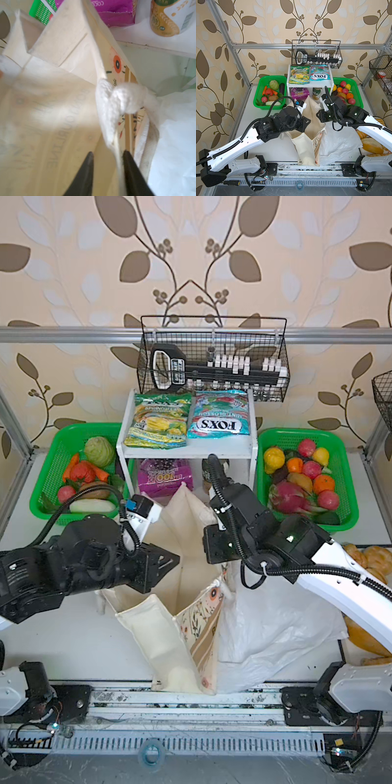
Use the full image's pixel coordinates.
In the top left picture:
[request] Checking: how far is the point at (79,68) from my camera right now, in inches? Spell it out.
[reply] Seven inches
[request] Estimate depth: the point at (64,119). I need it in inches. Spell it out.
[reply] Nine inches
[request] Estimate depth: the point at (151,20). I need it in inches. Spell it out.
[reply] Seven inches
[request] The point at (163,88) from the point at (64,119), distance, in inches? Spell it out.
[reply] Eleven inches
